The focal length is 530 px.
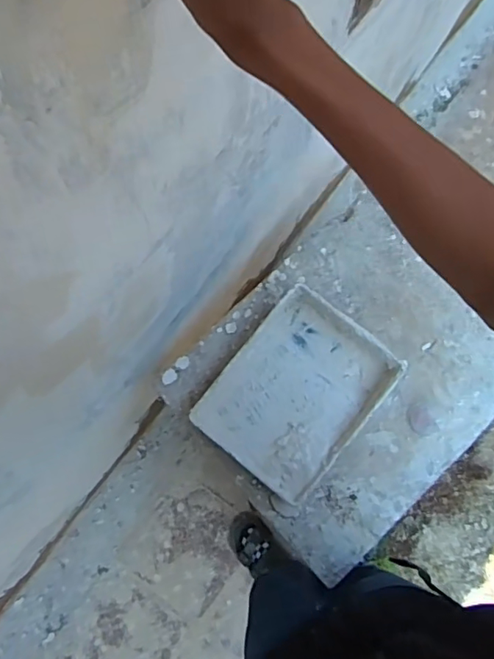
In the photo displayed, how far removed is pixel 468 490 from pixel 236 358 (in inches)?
43.75

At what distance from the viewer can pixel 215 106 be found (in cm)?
69.0

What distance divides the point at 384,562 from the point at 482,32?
6.201ft

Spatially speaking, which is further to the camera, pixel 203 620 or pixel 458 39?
pixel 458 39

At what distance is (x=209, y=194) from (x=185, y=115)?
215mm

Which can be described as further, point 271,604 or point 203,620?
point 203,620

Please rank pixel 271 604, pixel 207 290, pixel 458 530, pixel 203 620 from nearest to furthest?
pixel 271 604 < pixel 207 290 < pixel 203 620 < pixel 458 530

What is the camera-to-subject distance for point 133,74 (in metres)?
0.511

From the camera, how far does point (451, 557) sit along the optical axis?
1.708m

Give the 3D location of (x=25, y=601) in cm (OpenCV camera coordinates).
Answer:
(-63.9, 78.3, 152.4)

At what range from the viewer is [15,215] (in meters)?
0.498

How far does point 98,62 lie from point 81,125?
5.9 cm

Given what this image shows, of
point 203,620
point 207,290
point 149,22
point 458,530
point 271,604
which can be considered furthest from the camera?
point 458,530

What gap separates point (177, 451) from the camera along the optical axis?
1.590m

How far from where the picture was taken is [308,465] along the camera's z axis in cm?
104.5

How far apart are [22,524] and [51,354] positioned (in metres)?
0.579

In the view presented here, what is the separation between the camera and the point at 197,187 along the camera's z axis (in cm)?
79.9

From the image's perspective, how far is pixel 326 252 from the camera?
116.7cm

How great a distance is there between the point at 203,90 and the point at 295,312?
22.79 inches

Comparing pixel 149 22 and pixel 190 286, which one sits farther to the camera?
pixel 190 286

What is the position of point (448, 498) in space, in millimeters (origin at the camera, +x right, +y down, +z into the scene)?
(667, 560, 1753)

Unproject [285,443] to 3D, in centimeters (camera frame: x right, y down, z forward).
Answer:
(7.8, 22.9, 106.3)

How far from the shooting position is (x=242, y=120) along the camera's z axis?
2.620 feet
